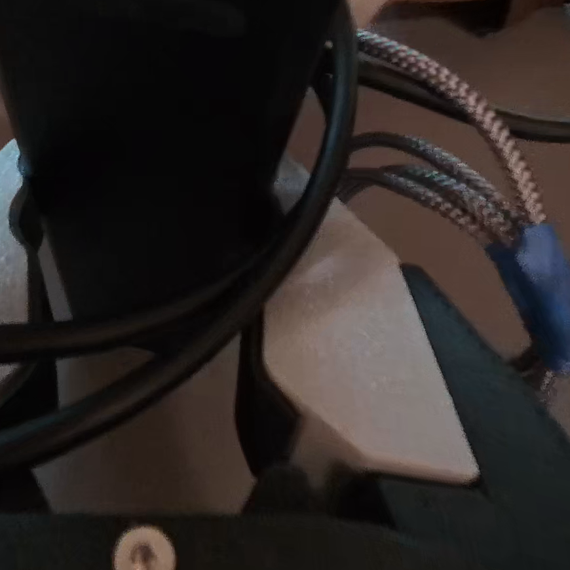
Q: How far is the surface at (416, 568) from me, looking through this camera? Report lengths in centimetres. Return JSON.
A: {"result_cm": 6.0}
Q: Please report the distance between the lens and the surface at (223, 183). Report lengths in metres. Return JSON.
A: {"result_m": 0.093}
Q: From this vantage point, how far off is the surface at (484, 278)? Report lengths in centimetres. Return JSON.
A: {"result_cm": 24.2}
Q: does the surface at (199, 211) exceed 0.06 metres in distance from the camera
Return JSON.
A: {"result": true}
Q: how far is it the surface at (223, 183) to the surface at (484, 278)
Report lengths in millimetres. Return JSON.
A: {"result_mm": 172}
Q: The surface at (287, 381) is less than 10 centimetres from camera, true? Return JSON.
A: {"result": true}
